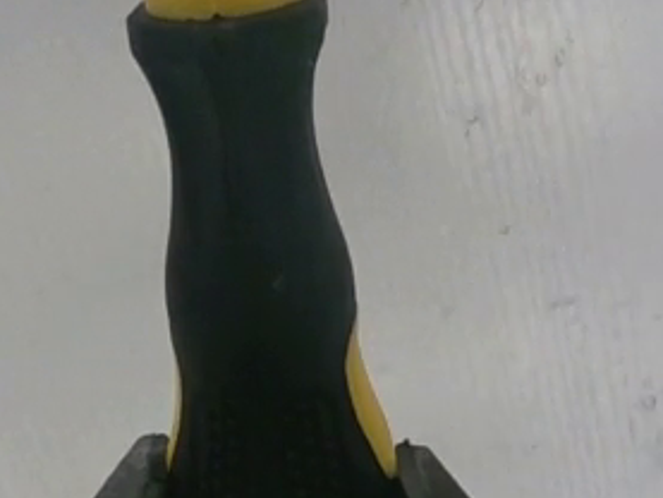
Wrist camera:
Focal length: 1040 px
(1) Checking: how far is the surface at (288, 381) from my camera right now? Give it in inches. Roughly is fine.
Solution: 5 inches
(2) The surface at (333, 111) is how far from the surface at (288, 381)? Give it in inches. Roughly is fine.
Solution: 8 inches
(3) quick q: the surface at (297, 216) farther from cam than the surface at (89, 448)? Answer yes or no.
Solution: No
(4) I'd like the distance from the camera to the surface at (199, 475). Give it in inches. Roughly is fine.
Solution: 5 inches
